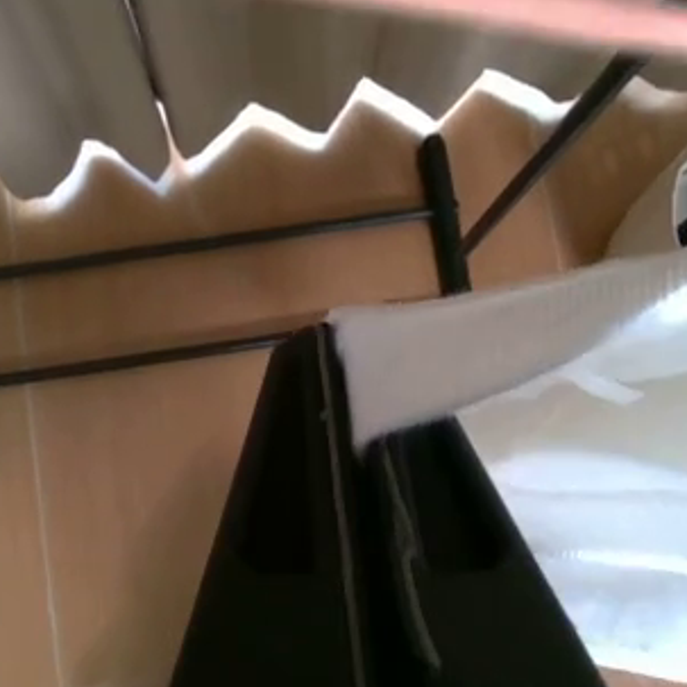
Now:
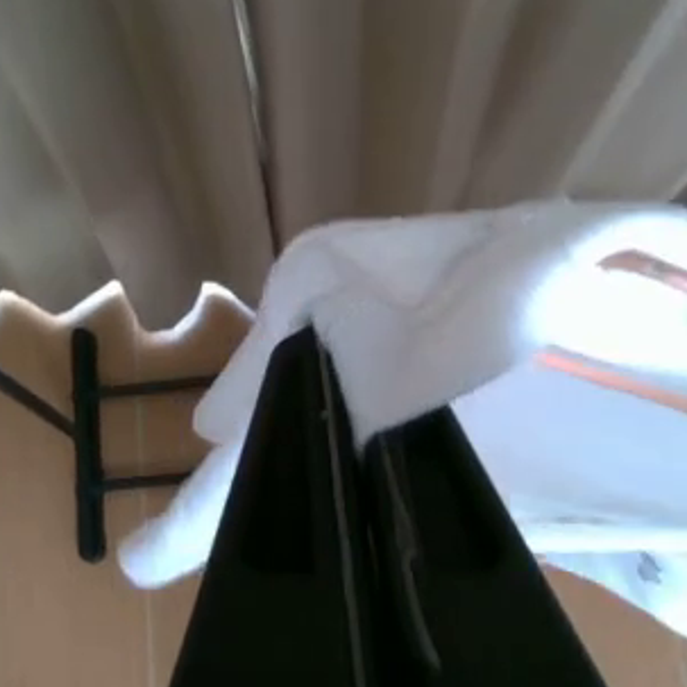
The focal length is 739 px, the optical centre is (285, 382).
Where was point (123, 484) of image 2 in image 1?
[5, 380]
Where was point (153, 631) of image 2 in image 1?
[46, 541]
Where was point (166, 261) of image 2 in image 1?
[34, 120]
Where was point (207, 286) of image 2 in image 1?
[87, 146]
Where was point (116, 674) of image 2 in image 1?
[8, 589]
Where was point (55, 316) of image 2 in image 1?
out of view
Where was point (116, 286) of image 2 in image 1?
out of view
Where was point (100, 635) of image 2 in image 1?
out of view
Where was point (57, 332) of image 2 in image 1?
out of view
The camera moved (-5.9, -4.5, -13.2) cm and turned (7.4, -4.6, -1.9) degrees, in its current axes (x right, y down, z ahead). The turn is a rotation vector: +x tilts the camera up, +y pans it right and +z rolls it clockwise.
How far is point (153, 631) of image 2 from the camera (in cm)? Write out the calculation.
In image 1: (46, 541)
Lens distortion: small
With the camera's turn undone = (46, 541) rotated by (-7.4, 4.6, 1.9) degrees = (96, 632)
Parallax in x = 96 − 153 = -57 px
Pixels from centre = 96 − 285 = -189 px
Depth = (focal length × move right − pixels from centre × move ahead) / parallax = (739 × (-5.9) − (-189) × (-13.2)) / (-57) = (-4360.1 − 2494.8) / (-57) = -6854.9 / (-57) = 120.3 cm
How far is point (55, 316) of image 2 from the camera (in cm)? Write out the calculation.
In image 1: out of view, so can't triangulate
Estimated depth ≈ 134.0 cm
